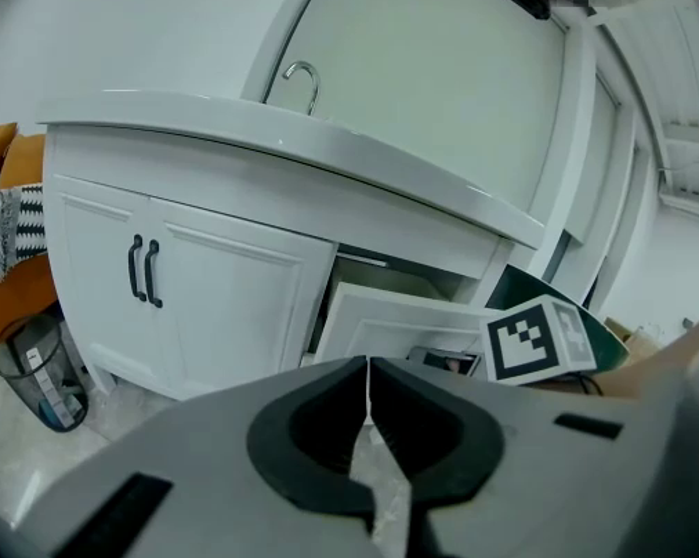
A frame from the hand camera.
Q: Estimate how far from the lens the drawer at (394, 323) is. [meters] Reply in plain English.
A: The distance from the camera to the drawer at (394, 323) is 0.246 metres.
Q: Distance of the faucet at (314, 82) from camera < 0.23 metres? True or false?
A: False
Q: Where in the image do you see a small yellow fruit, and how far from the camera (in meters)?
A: I can't tell, because I don't see any small yellow fruit.
